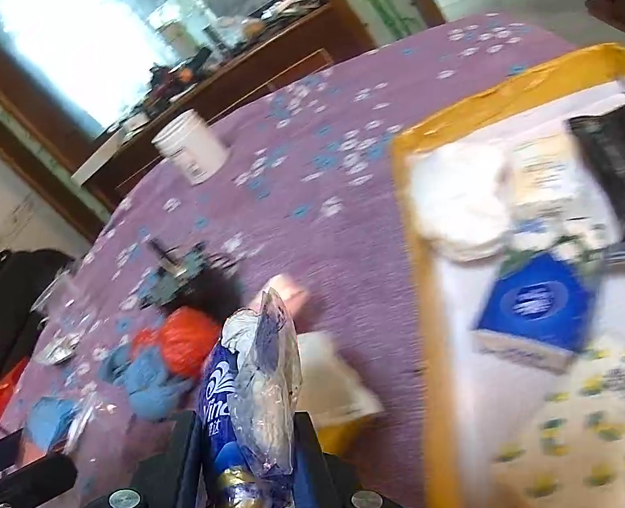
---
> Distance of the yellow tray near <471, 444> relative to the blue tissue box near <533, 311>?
roughly 6.3 cm
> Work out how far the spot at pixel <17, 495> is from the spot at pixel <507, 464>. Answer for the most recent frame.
roughly 19.5 cm
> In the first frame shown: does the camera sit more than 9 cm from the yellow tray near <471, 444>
yes
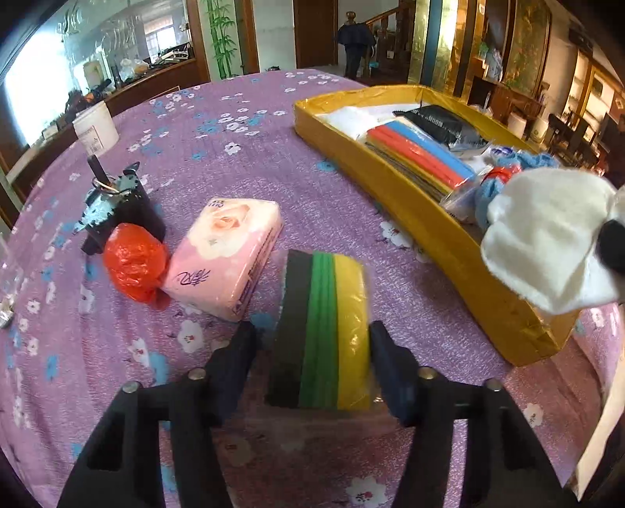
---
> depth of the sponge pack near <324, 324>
roughly 10.7 cm
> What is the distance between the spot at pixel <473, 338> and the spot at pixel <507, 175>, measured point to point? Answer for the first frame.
roughly 11.1 cm
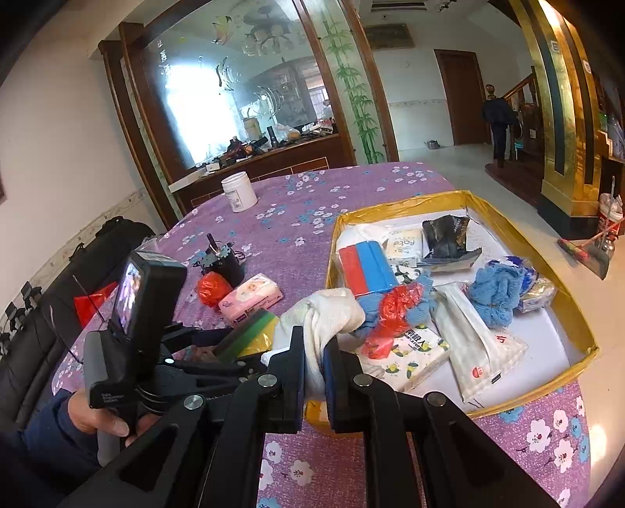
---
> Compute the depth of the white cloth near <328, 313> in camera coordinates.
roughly 12.2 cm
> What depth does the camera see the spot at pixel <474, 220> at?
roughly 30.7 cm
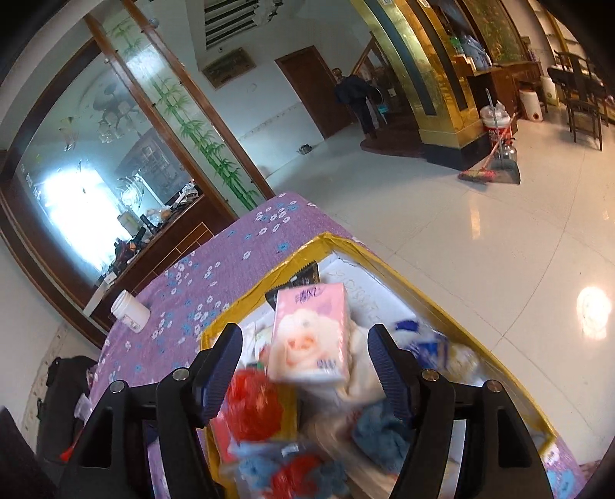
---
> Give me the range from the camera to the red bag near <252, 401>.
roughly 12.9 cm
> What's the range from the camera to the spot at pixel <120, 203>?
roughly 113.3 cm
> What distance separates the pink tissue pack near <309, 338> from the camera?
roughly 15.9 cm
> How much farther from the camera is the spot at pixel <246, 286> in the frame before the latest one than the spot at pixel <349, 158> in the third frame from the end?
13.4 cm
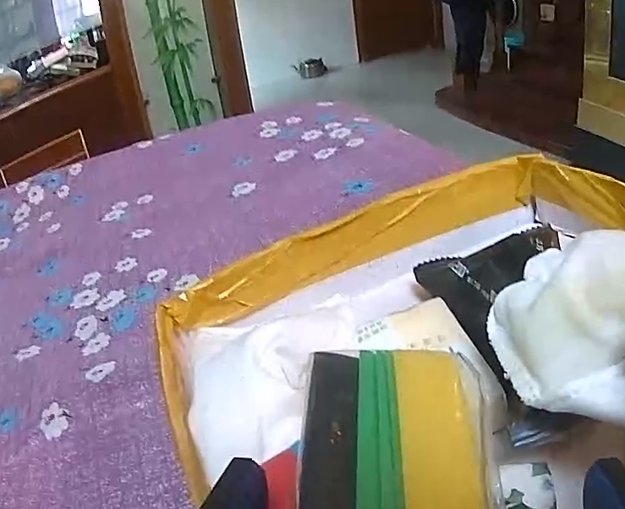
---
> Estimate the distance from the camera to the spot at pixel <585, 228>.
roughly 26.4 cm
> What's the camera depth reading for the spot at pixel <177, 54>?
roughly 124.6 cm
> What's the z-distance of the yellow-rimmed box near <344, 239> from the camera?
roughly 26.6 cm
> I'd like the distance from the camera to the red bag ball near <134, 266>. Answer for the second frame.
roughly 9.9 cm
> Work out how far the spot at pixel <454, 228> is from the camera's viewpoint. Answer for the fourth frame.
roughly 121.4 cm
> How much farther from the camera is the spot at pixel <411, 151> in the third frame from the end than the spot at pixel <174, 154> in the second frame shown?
350.2 cm
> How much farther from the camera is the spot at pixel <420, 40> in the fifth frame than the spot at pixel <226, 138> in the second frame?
457.5 cm
